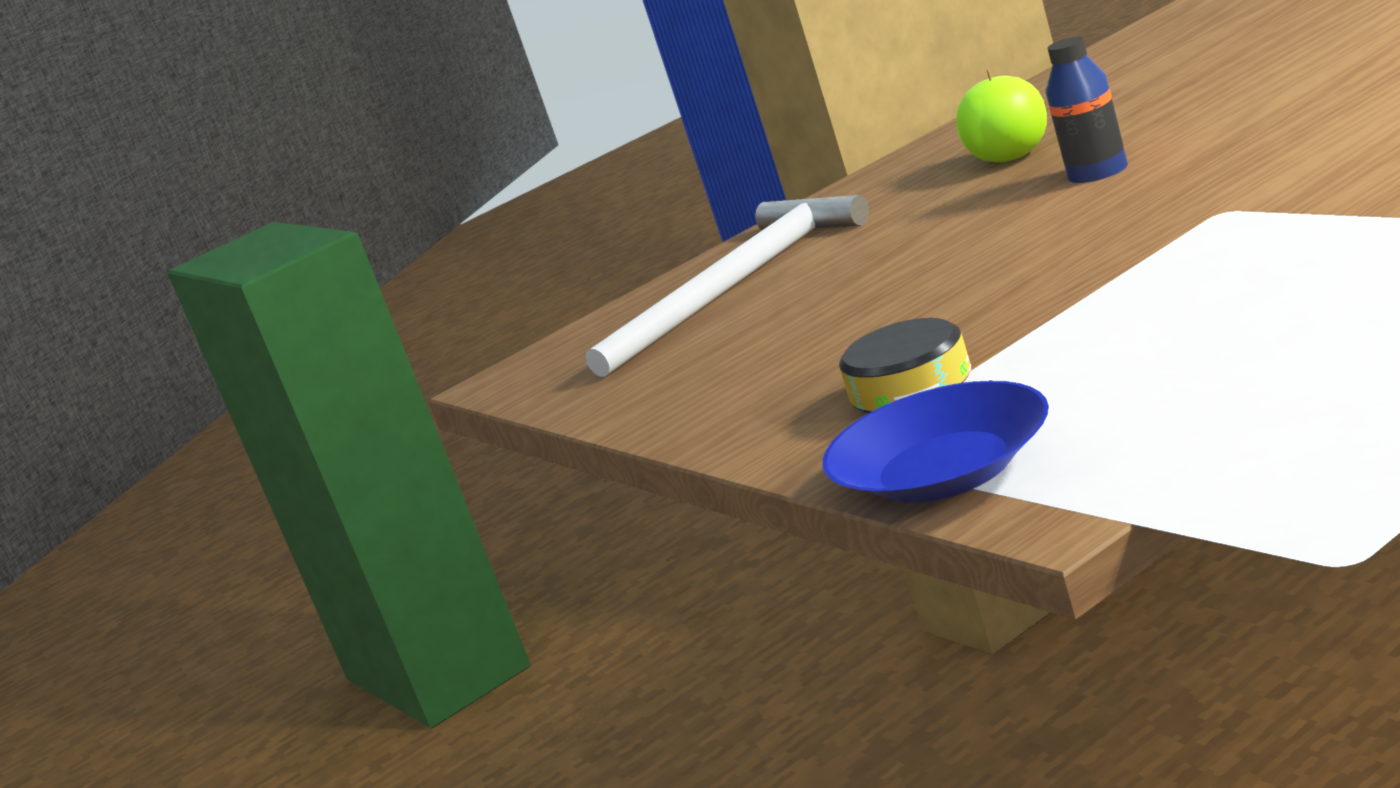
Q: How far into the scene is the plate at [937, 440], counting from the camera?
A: about 1.20 m
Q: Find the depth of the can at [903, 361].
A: about 1.26 m
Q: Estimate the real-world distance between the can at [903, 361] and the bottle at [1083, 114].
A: about 0.41 m
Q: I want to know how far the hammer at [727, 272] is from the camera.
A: about 1.62 m
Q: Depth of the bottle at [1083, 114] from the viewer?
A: about 1.57 m
